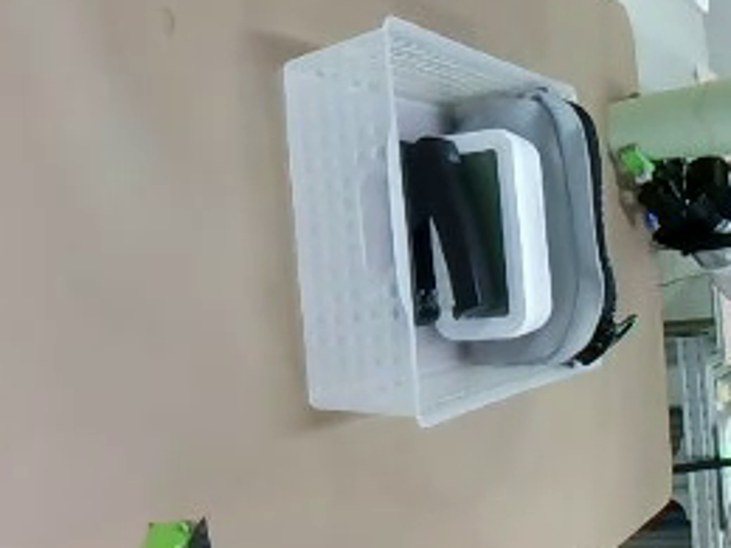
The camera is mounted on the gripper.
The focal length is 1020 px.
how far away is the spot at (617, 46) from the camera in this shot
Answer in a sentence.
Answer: It's about 1.113 meters away.
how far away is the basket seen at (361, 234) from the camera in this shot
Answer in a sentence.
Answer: It's about 0.528 meters away.
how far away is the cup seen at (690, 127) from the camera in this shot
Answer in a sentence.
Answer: It's about 1.000 meters away.
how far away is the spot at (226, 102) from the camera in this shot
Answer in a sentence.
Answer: It's about 0.515 meters away.
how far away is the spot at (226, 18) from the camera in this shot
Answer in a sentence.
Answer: It's about 0.520 meters away.
